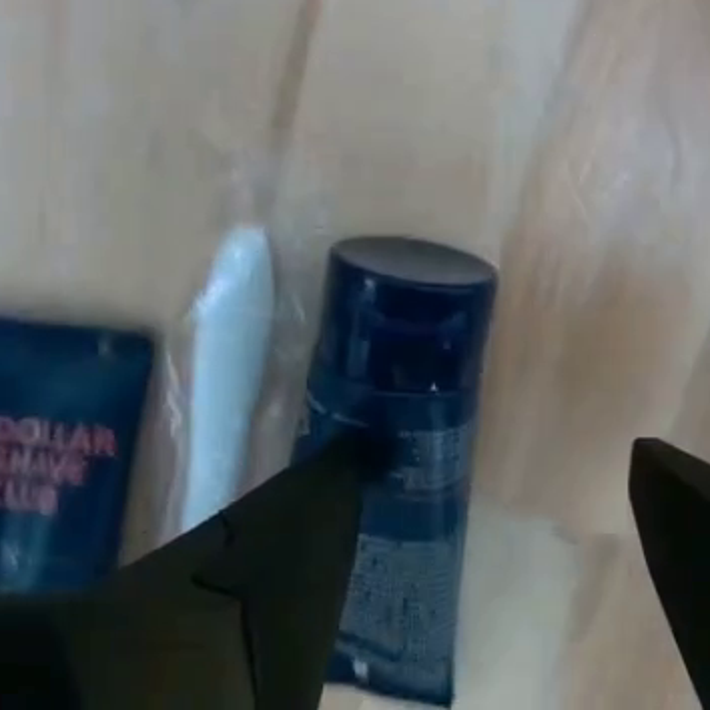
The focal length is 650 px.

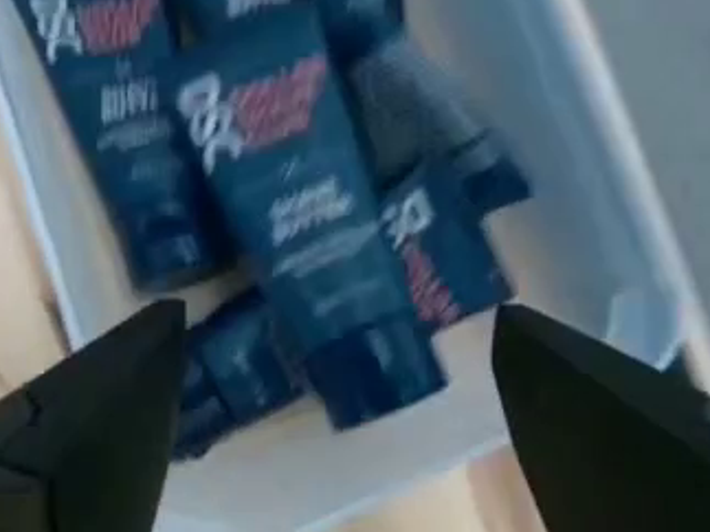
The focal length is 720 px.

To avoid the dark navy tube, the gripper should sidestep right.
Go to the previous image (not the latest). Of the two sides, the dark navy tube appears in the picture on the left.
